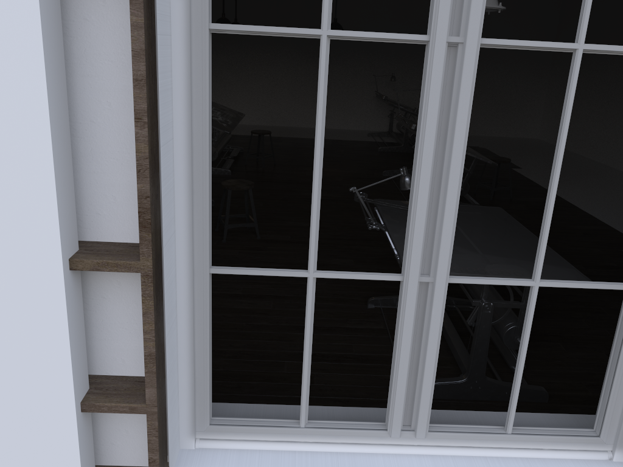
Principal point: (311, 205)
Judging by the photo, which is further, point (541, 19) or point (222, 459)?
point (541, 19)

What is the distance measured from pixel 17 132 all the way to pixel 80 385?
70cm

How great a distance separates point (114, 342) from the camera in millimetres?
1568

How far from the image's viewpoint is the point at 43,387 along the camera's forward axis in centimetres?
142

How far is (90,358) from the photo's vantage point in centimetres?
158

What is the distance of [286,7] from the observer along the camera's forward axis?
11708 millimetres

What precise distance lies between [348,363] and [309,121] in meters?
9.66

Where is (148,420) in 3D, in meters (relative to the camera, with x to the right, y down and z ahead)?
(-0.45, 0.60, 1.49)

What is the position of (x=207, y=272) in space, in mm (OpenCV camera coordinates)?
(-289, 186, 1501)

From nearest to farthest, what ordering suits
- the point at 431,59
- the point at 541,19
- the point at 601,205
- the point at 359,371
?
the point at 431,59 → the point at 359,371 → the point at 601,205 → the point at 541,19

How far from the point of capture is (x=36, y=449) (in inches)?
58.1

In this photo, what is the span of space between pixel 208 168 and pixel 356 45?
36.7 ft

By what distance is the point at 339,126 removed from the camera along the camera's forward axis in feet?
40.9

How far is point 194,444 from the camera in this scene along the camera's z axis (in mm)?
1634

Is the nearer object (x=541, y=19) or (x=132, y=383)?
(x=132, y=383)

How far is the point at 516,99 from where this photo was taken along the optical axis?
12.4 meters

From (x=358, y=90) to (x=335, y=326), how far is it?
30.6 feet

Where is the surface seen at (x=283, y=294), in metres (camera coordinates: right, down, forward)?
(-0.21, 0.67, 4.04)

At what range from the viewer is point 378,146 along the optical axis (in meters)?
10.5

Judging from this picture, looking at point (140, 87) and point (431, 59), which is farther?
point (431, 59)

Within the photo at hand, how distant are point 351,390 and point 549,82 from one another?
11.3 m

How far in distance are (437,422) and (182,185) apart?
1.17 metres

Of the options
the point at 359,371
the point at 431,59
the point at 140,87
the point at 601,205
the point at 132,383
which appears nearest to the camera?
the point at 140,87
